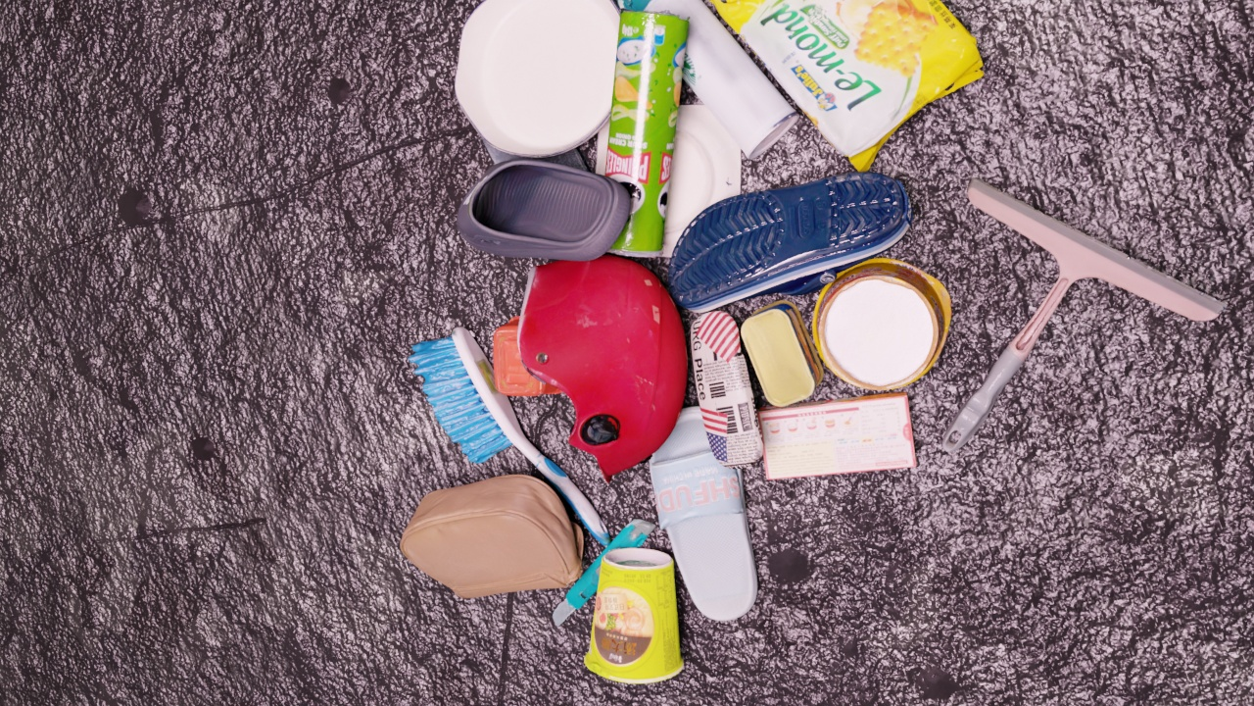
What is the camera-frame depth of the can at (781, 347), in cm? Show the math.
Edge pixels: (762, 307), (801, 401)
Actual size across the view ≈ 10.6 cm
Size in pixels = √((801 - 762)² + (401 - 307)²) = 102 px
Focal length ≈ 900 px
Distance = focal length × actual size / size in pixels = 900 × 10.6 / 102 = 93.5 cm
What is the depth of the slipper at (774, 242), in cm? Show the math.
Edge pixels: (668, 270), (907, 193)
Actual size across the view ≈ 25.5 cm
Size in pixels = √((907 - 668)² + (270 - 193)²) = 251 px
Distance = focal length × actual size / size in pixels = 900 × 25.5 / 251 = 91.4 cm
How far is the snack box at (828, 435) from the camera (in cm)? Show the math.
Edge pixels: (763, 443), (912, 429)
Actual size across the view ≈ 16.0 cm
Size in pixels = √((912 - 763)² + (443 - 429)²) = 150 px
Distance = focal length × actual size / size in pixels = 900 × 16.0 / 150 = 96.0 cm
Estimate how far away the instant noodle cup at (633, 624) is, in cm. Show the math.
Edge pixels: (633, 547), (633, 684)
Actual size across the view ≈ 15.2 cm
Size in pixels = 684 - 547 = 137 px
Distance = focal length × actual size / size in pixels = 900 × 15.2 / 137 = 99.9 cm
